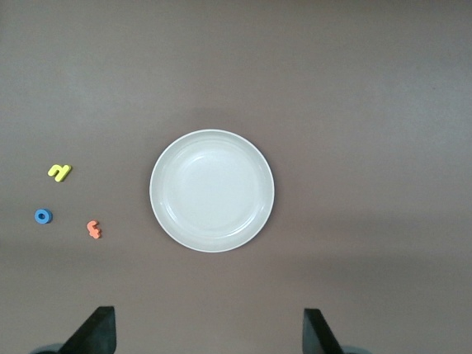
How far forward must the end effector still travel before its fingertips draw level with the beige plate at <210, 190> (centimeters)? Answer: 37.2 centimeters
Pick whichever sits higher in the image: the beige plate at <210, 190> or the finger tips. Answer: The beige plate at <210, 190>
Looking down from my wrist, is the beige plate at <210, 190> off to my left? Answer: Yes
